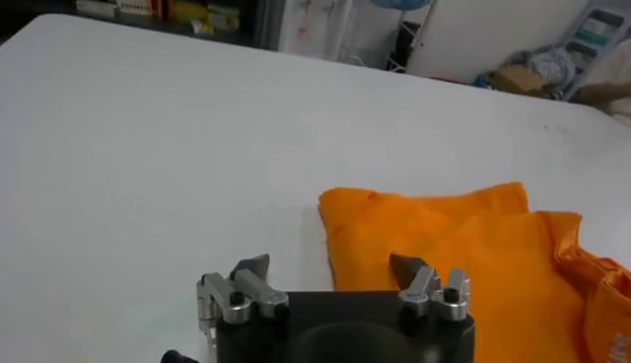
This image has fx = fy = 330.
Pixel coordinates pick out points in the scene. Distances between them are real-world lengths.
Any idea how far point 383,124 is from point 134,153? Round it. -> 32 cm.
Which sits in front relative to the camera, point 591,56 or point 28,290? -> Point 28,290.
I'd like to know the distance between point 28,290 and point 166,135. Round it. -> 18 cm.
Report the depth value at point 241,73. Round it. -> 47 cm.
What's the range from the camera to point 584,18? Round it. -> 213 cm.
